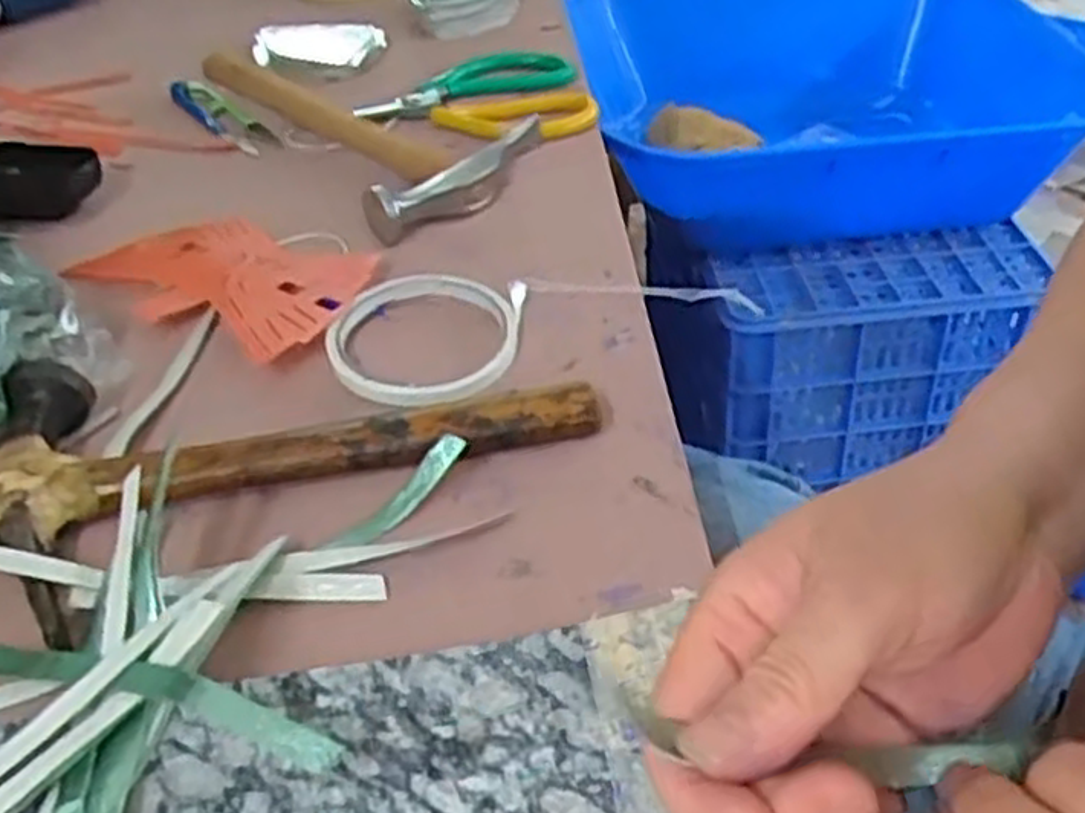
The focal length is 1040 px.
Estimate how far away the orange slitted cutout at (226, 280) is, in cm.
52.6
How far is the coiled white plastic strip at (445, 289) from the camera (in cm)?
48.9
